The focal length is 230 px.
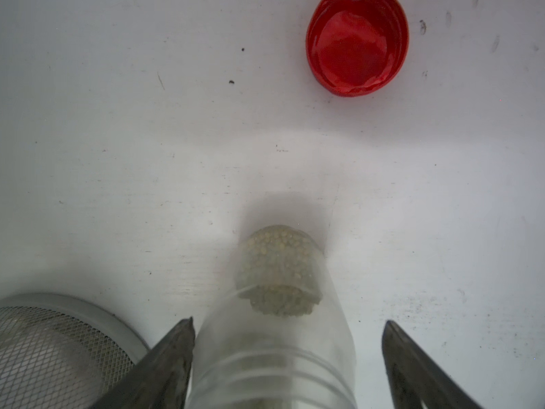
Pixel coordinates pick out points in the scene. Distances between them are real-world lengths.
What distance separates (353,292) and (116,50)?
249mm

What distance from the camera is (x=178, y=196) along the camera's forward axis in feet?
0.604

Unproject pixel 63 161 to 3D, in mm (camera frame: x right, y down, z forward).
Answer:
(-156, -30, 183)

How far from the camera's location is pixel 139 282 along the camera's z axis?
20.2 centimetres

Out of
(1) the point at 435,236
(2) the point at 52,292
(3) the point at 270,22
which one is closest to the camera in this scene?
(3) the point at 270,22

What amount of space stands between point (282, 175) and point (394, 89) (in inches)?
3.94

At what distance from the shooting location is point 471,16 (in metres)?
0.149

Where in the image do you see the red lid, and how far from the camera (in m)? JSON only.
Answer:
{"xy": [357, 45], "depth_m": 0.153}

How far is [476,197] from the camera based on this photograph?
6.81 inches

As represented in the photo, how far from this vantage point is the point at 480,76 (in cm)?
15.6

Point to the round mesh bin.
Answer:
(29, 346)

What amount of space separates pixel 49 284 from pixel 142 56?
19.1 cm

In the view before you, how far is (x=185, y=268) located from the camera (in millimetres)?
197

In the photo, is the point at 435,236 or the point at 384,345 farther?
the point at 435,236

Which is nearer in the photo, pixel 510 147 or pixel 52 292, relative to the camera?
pixel 510 147

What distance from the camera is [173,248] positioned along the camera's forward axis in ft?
0.636

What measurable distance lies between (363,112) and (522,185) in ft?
0.464

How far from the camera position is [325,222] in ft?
0.601

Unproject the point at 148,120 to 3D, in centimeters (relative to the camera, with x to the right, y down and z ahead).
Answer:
(-9.0, -5.8, 17.4)
